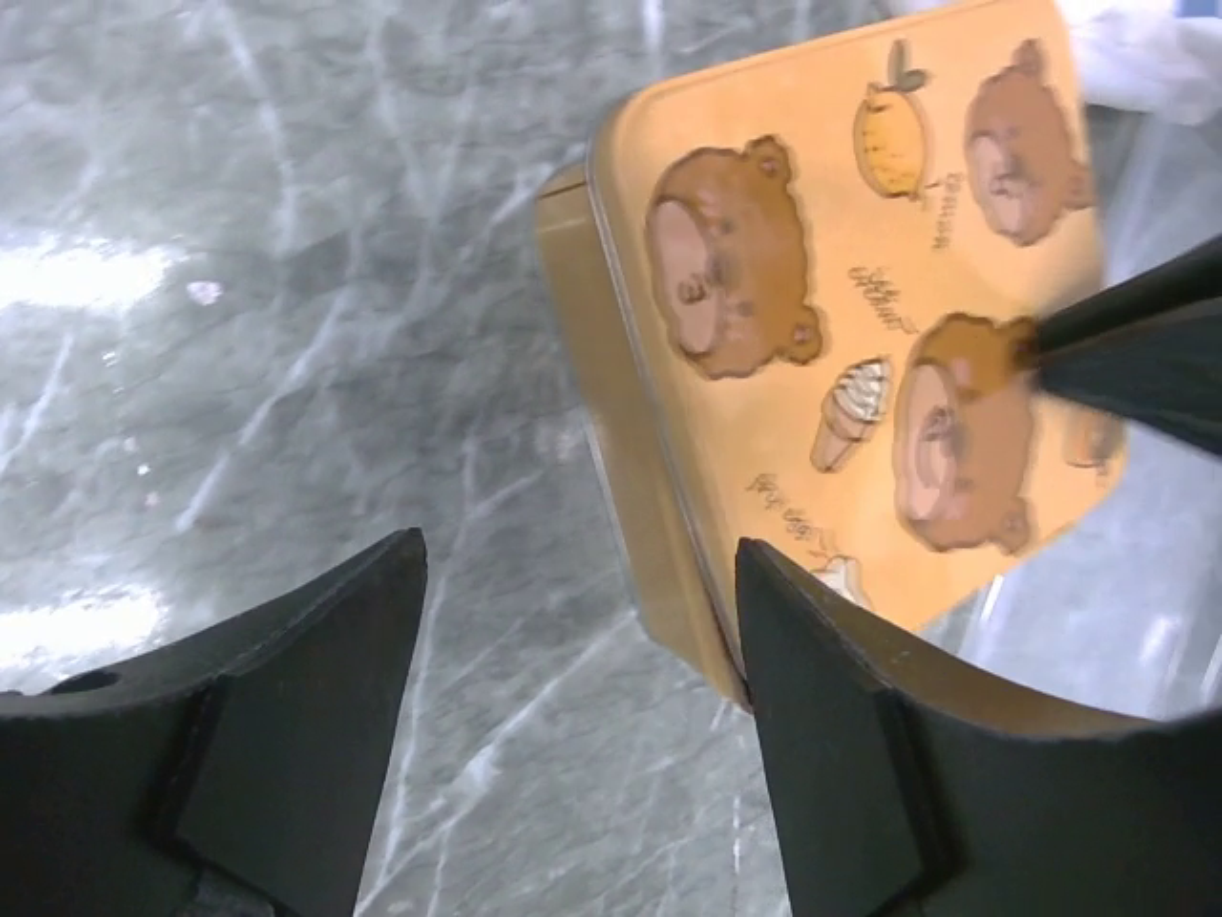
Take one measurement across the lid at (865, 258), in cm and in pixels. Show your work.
Actual span ≈ 18.1 cm
Endpoints: (809, 42), (956, 600)
Span in pixels = √((956 − 809)² + (600 − 42)²) = 577 px
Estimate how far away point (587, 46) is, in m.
0.234
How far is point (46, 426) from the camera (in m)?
0.191
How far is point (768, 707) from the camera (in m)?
0.122
